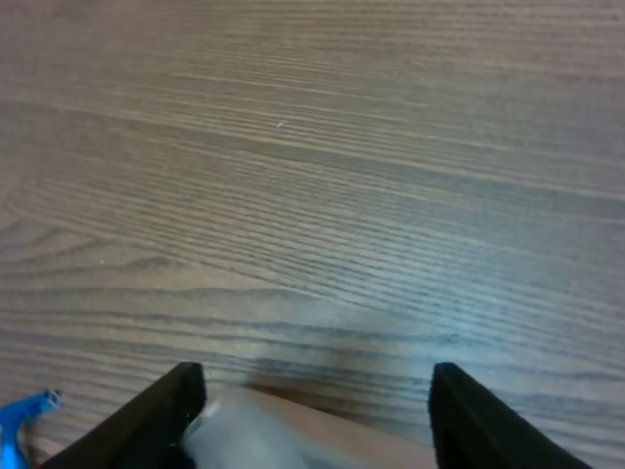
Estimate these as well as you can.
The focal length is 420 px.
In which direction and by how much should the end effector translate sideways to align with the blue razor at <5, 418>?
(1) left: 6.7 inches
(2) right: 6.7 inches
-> 1
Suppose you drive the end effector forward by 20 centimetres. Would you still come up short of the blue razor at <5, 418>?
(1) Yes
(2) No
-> 2
